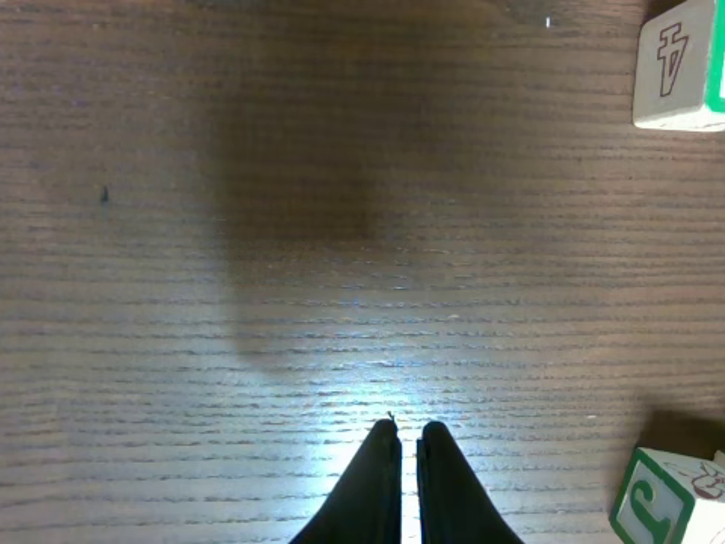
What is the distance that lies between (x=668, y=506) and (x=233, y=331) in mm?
138

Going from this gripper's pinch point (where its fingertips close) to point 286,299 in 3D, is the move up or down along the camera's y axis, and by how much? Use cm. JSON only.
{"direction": "up", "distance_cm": 2.6}

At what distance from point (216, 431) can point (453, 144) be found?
108 millimetres

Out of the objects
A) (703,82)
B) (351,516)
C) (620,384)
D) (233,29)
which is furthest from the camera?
(620,384)

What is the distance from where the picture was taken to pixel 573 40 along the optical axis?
134 mm

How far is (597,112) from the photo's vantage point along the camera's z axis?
0.138 metres

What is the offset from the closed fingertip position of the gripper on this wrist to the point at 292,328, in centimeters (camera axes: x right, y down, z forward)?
(-2.8, -1.8, 4.9)

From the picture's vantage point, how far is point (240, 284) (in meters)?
0.141

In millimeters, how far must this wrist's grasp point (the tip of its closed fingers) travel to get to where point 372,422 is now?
56

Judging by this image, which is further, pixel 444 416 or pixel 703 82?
pixel 444 416

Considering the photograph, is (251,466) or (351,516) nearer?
(351,516)

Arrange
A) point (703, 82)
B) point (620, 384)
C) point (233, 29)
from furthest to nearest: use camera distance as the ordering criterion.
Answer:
point (620, 384), point (233, 29), point (703, 82)

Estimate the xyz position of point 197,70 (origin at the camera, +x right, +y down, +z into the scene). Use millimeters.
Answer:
(-43, -52, 132)

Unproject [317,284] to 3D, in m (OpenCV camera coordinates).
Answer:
(-0.012, 0.004, 0.142)

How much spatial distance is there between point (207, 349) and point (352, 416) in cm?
4.6

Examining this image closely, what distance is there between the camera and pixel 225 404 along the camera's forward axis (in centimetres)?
14.6

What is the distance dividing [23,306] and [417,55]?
0.412 feet

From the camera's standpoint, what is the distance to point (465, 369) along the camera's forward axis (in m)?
0.148

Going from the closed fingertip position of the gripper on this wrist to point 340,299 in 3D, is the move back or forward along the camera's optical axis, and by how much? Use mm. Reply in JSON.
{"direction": "forward", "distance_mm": 48}

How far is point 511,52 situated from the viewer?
0.440ft

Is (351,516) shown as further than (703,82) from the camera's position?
No

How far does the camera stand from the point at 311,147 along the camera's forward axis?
136mm

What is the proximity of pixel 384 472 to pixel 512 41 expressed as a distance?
4.70 inches

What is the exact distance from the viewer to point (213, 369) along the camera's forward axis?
0.144m

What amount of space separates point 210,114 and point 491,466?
134 mm

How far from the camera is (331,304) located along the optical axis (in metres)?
0.143

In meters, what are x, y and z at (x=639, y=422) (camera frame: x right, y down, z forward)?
(0.092, 0.050, 0.154)
